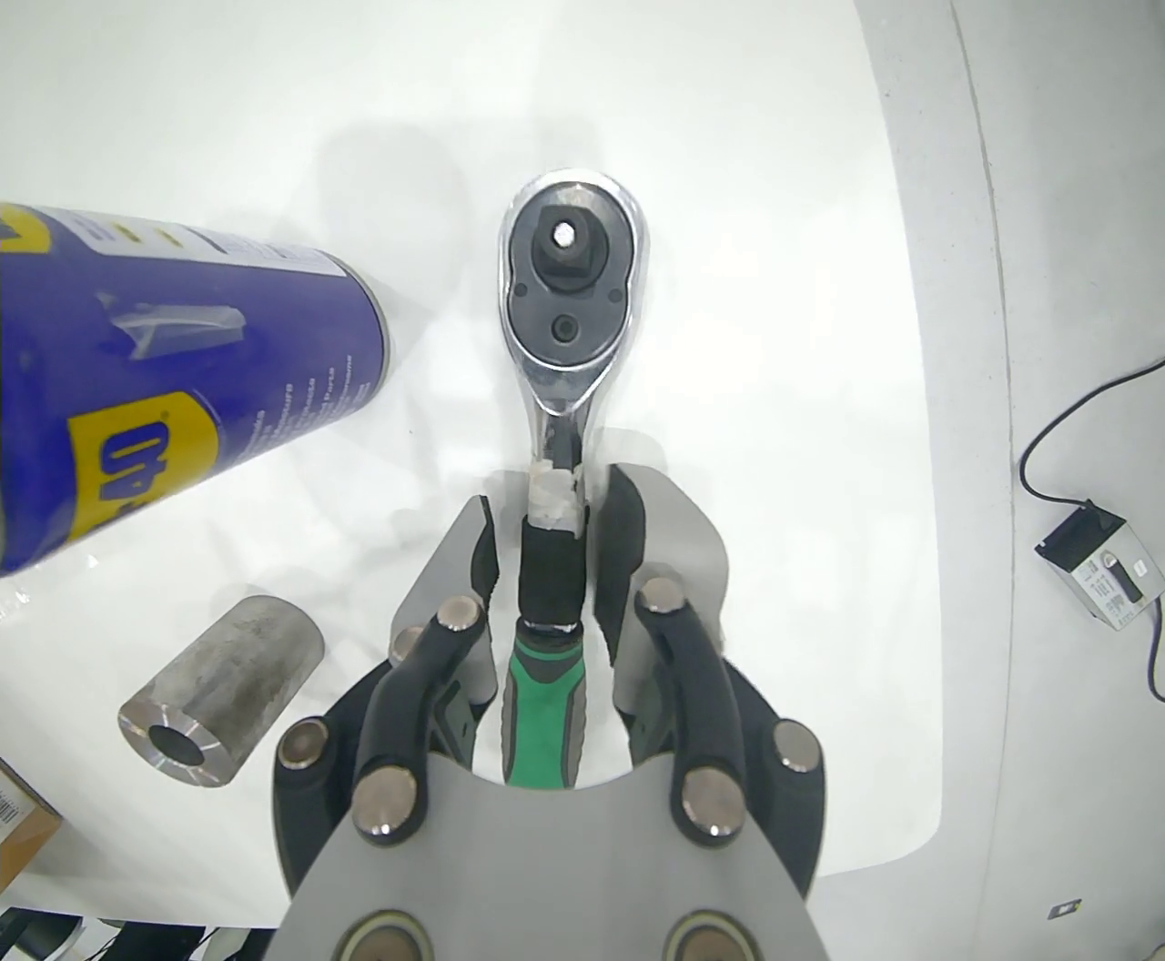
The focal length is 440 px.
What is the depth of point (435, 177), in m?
0.10
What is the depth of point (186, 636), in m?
0.17
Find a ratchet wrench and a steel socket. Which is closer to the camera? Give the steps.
Ratchet wrench: at (569, 299), depth ~ 8.8 cm
Steel socket: at (220, 691), depth ~ 12.6 cm
Depths: 8.8 < 12.6
Closer: ratchet wrench
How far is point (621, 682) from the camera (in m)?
0.09
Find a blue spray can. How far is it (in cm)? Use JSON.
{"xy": [174, 384], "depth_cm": 5.8}
